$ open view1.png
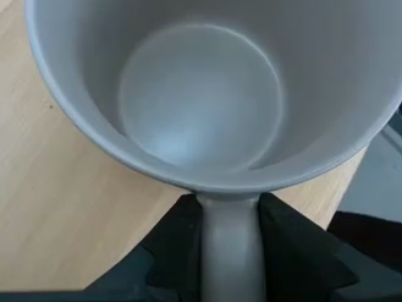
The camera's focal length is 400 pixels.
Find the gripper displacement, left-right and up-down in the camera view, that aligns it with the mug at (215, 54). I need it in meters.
left by 0.001m and up by 0.037m
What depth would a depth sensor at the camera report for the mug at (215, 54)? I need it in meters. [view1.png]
0.143m
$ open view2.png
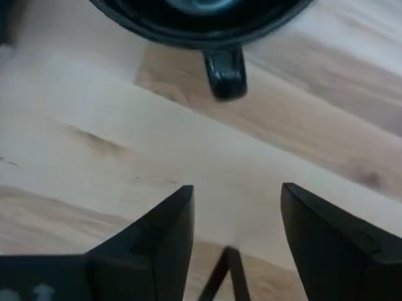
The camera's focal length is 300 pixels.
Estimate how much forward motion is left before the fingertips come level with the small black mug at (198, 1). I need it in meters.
0.107m
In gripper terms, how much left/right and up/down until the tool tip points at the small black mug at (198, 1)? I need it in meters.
left by 0.017m and up by 0.078m
